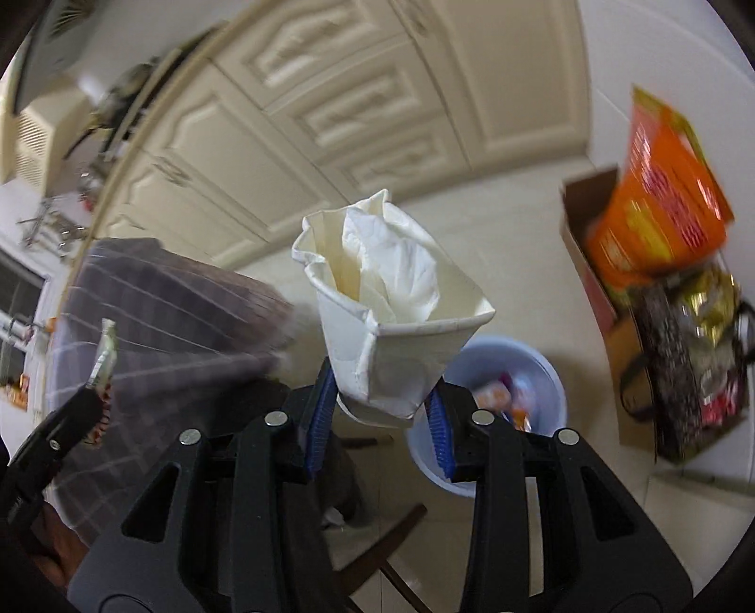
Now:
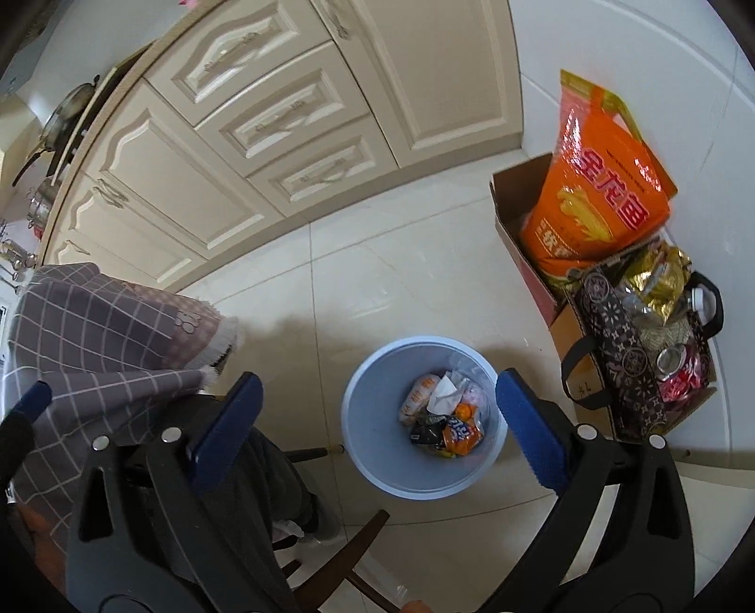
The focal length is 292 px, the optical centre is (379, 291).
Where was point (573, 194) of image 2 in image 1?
[639, 209]
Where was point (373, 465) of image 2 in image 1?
[430, 458]
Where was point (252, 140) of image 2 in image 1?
[323, 128]
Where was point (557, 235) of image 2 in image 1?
[620, 247]
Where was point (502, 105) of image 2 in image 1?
[571, 113]
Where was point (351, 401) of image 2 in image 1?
hidden
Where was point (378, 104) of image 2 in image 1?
[452, 103]
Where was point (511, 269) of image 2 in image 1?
[573, 277]
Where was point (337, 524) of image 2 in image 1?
[371, 514]
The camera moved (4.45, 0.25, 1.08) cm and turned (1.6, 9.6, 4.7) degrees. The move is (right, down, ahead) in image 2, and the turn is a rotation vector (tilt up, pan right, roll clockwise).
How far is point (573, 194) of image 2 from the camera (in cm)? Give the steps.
Match in image 1: (639, 209)
Lens distortion: too large to triangulate
Estimated depth ~ 41.4 cm
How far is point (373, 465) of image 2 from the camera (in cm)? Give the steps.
Match in image 1: (430, 458)
Lens distortion: too large to triangulate
Estimated depth ~ 39.5 cm
